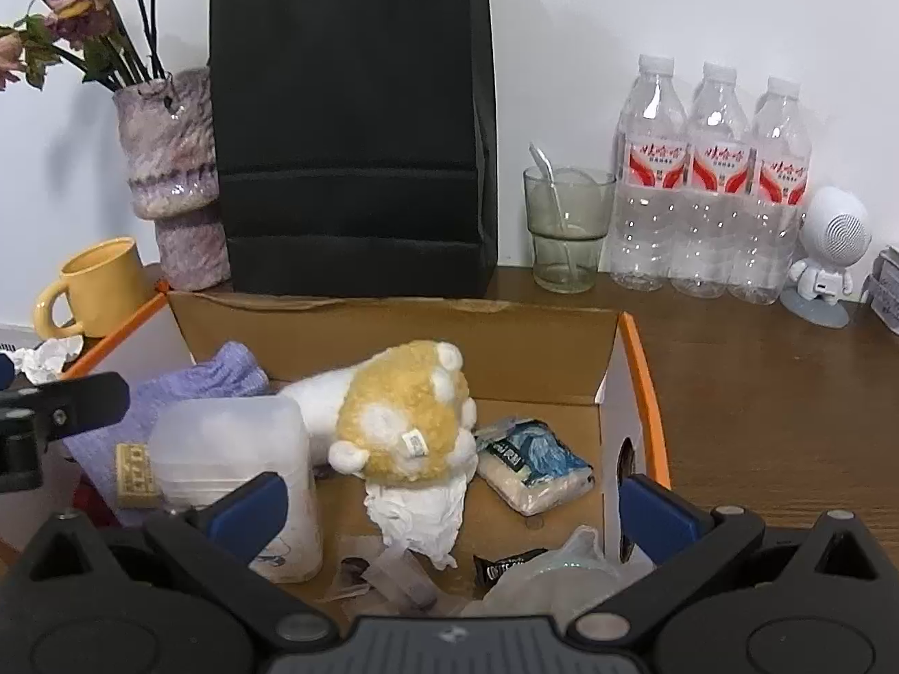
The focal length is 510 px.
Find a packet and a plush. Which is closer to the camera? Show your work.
Packet: at (533, 466), depth: about 26.3 cm
Plush: at (409, 414), depth: about 20.9 cm
Depths: 20.9 < 26.3
Answer: plush
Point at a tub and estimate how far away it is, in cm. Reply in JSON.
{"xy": [234, 466], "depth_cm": 18.4}
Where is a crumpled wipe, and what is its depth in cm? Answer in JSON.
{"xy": [416, 511], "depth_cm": 23.0}
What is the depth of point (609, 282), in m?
0.496
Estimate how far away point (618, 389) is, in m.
0.279
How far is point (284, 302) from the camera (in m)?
0.329
